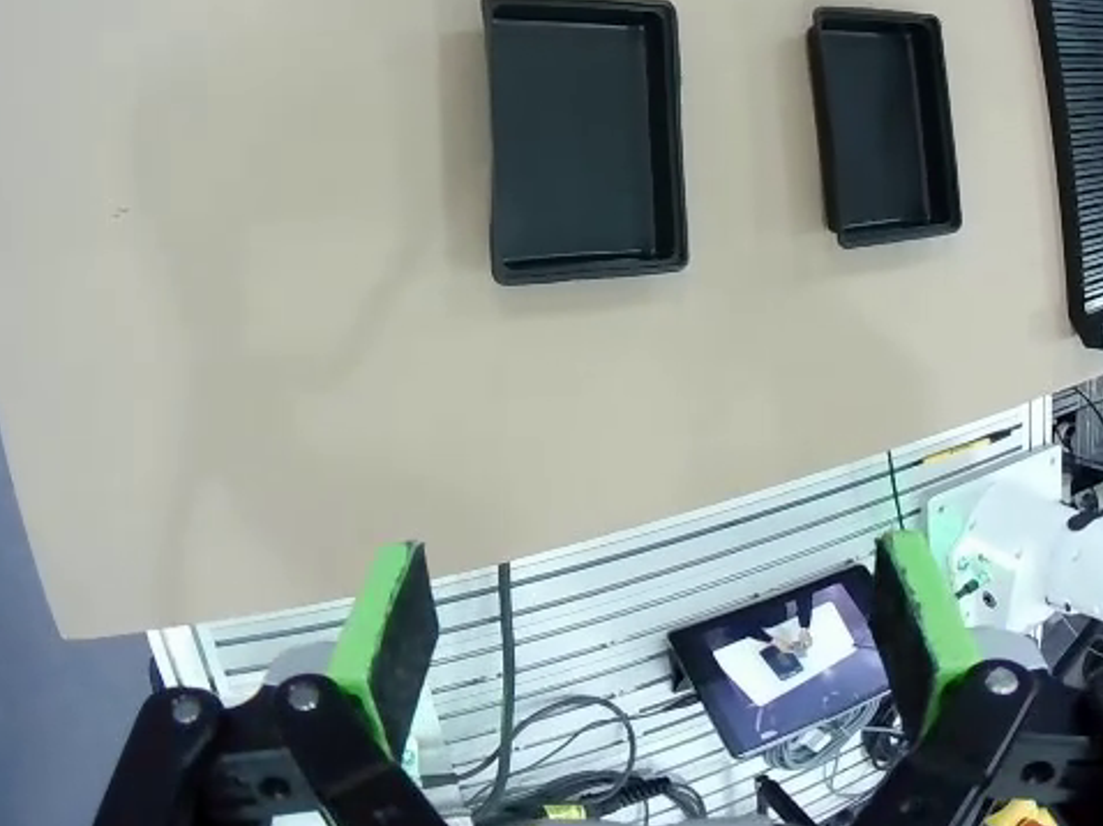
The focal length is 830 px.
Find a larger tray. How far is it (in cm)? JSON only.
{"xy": [584, 134], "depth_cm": 56.3}
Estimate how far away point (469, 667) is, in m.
0.70
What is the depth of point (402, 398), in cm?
52.4
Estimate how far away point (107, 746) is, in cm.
114.7
